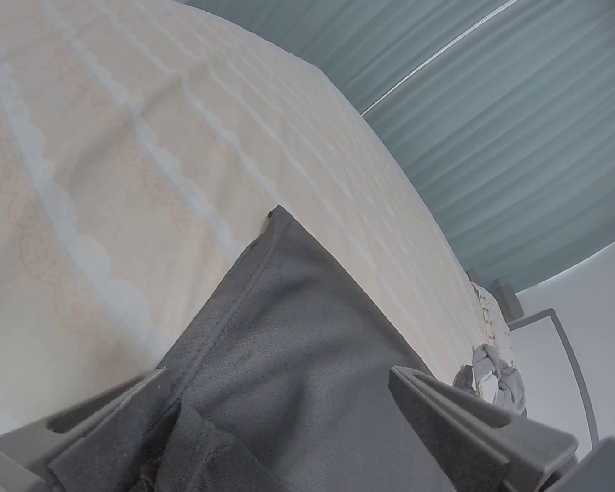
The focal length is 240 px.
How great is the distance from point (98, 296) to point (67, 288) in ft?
0.046

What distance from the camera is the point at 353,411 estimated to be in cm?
15.1

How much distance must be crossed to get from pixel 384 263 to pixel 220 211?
24.4 cm

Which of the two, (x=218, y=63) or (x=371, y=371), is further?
(x=218, y=63)

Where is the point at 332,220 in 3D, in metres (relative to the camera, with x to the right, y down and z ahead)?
(0.029, -0.029, 0.268)

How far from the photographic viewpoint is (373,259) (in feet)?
0.995

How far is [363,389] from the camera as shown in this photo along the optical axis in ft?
0.558

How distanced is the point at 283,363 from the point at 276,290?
0.151 feet

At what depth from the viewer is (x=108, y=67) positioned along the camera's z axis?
12.8 centimetres

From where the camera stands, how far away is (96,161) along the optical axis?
98mm

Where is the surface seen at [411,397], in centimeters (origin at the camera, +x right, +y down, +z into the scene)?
(3.9, 5.5, 7.5)

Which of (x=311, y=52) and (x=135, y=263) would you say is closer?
(x=135, y=263)

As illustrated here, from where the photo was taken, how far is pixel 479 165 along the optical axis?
1282 millimetres

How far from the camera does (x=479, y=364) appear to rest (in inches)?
20.97

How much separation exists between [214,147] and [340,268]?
0.153 m

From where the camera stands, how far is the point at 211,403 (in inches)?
3.53

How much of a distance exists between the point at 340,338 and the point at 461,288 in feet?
3.091

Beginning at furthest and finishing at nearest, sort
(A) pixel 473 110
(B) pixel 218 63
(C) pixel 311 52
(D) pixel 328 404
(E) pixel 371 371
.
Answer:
(C) pixel 311 52 → (A) pixel 473 110 → (B) pixel 218 63 → (E) pixel 371 371 → (D) pixel 328 404

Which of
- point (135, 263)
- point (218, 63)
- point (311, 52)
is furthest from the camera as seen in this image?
point (311, 52)

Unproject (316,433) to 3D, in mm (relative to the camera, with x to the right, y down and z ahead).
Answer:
(8, 113, 120)

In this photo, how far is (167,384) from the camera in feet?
0.259

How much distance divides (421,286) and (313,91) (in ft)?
1.833

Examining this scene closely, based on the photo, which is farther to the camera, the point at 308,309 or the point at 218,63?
the point at 218,63
